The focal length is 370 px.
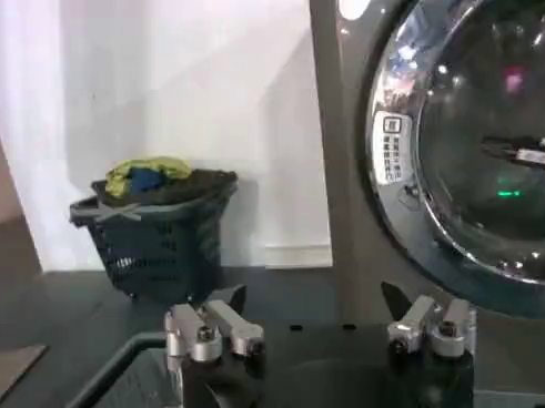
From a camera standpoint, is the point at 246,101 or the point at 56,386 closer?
the point at 56,386

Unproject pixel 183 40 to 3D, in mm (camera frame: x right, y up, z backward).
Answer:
(-294, 547, -1255)

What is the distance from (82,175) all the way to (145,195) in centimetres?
56.4

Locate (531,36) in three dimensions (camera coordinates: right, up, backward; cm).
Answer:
(35.7, 23.3, -47.8)

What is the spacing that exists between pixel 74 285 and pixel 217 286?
628 mm

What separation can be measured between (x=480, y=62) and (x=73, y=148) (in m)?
1.45

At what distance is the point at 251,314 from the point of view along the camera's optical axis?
3.709ft

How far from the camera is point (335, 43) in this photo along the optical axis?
51.4 cm

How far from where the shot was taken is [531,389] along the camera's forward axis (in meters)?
0.58

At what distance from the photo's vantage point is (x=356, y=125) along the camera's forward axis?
21.34 inches

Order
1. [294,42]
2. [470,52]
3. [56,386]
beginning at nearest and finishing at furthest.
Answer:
[470,52] → [56,386] → [294,42]

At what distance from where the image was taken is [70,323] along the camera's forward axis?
124.5 cm

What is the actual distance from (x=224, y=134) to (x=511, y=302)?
104.7cm

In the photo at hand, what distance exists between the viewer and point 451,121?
0.54 metres

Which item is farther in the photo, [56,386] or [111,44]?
[111,44]

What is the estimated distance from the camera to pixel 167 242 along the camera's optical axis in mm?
1160

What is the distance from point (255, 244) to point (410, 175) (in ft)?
3.26

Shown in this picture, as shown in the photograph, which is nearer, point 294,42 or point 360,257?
point 360,257

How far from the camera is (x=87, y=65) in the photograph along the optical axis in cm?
135.9

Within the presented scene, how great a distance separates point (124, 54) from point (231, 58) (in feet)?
1.26

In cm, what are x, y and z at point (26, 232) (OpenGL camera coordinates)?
(-154.5, -17.9, -242.1)

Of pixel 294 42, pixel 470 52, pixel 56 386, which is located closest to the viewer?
pixel 470 52

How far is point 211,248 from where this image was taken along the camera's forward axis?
4.345ft
